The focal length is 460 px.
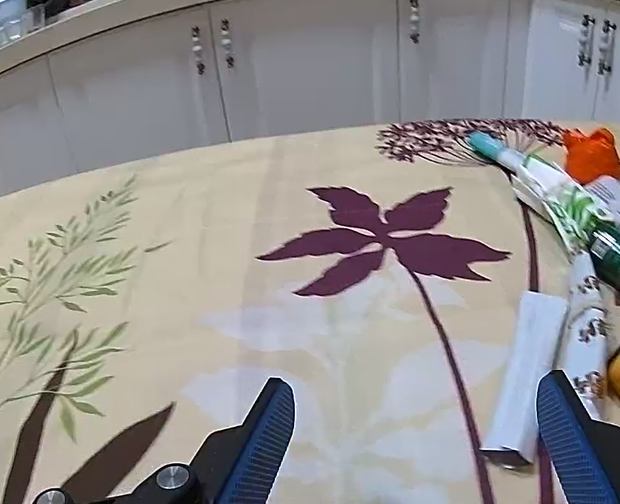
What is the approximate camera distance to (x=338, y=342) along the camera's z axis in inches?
7.89

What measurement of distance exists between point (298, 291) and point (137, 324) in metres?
0.090

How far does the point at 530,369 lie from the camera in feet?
0.517

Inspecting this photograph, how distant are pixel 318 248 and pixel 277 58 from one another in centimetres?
88.2

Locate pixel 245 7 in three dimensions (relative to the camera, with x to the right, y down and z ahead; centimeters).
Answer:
(-17.4, -55.3, 93.3)

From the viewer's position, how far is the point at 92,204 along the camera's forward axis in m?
0.372

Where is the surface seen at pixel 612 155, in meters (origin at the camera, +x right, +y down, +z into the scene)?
(0.195, -0.067, 0.246)

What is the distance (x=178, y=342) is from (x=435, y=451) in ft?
0.432

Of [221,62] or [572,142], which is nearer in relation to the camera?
[572,142]

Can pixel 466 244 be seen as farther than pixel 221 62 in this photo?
No

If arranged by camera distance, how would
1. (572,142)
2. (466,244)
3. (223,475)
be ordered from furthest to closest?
1. (572,142)
2. (466,244)
3. (223,475)

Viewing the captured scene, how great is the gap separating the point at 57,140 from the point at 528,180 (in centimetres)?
117.1

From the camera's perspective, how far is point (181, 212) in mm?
325

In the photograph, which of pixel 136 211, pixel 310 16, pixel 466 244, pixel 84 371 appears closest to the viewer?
pixel 84 371

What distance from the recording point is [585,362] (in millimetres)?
144

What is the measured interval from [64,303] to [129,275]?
48mm

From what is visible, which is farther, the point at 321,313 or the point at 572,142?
the point at 572,142

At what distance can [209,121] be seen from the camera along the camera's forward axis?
3.554ft

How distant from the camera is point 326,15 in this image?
0.960 meters

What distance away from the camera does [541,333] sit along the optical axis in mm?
173

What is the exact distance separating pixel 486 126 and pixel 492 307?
23.0cm

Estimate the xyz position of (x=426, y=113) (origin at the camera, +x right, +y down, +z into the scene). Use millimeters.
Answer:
(293, -368, 1125)

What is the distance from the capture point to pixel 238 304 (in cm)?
23.2
